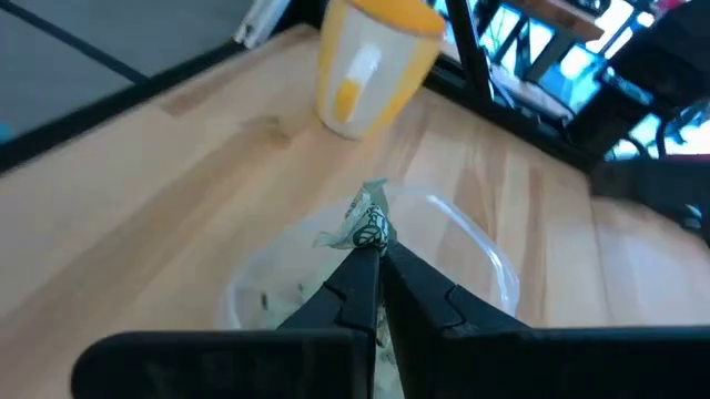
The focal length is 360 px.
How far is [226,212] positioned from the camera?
0.22 meters

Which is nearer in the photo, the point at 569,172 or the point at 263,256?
the point at 263,256

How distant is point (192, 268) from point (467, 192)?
8.90 inches

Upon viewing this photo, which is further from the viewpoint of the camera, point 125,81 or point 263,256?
point 125,81

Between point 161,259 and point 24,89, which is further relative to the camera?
point 24,89

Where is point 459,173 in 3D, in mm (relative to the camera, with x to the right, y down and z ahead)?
(98, -23, 329)

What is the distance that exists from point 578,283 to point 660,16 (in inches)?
10.11

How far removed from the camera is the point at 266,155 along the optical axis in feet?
0.86

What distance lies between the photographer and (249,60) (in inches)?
13.22

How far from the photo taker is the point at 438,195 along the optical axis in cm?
29.7

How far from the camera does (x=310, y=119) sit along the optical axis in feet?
1.01

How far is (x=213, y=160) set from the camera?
0.789 ft

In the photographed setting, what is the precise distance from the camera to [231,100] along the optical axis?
289mm

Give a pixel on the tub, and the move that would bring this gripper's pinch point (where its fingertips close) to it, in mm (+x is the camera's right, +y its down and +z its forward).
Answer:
[282,269], offset (-49, 21, 90)

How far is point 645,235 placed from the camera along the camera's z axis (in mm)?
367

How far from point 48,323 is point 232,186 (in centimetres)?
11.3

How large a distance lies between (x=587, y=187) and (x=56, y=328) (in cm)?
45.9

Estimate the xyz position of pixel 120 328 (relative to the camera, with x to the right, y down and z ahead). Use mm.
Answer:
(-102, 58, 158)
